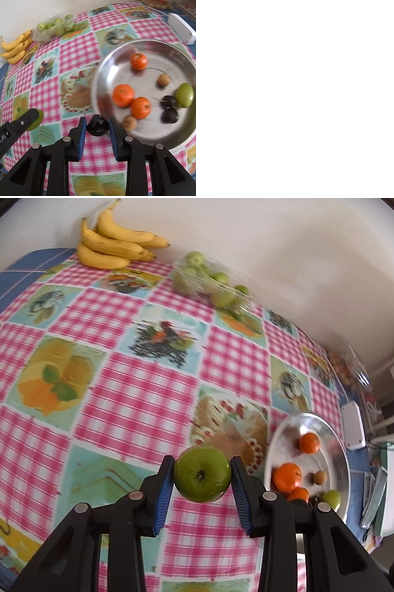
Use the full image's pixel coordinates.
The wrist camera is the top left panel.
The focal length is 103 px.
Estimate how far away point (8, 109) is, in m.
0.314
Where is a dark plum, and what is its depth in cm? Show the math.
Location: (97, 125)
Opposite edges: (92, 135), (104, 117)
Size in pixels = √((104 − 92)² + (135 − 117)²) = 22 px
Actual size ≈ 2.6 cm
Distance = focal length × actual size / size in pixels = 103 × 2.6 / 22 = 12.2 cm
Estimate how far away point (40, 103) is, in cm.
26.2
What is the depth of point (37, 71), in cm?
31.3
